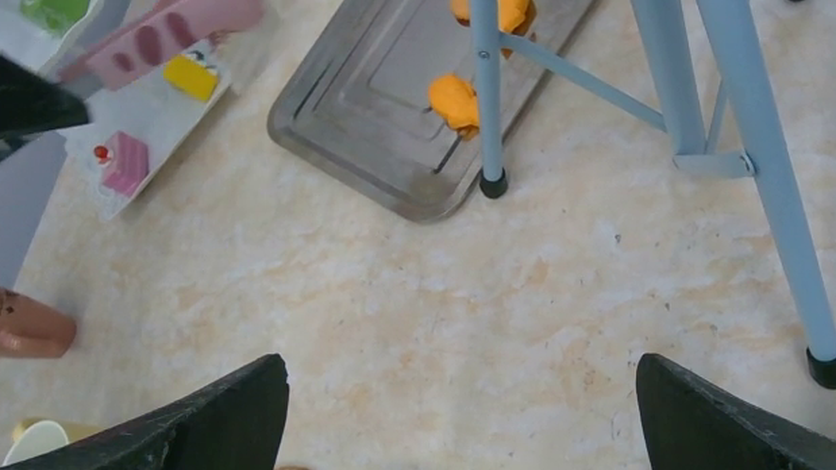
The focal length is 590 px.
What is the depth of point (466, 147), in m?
0.46
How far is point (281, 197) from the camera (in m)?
0.54
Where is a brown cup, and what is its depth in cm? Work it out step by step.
Location: (2, 324)
Edge pixels: (7, 355), (13, 292)
Apparent size = √((13 - 7)² + (355 - 292)²) = 63 px
Actual size ≈ 6.1 cm
Distance from the camera = focal length × actual size / apparent size = 590 × 6.1 / 63 = 57.1 cm
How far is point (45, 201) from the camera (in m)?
0.78
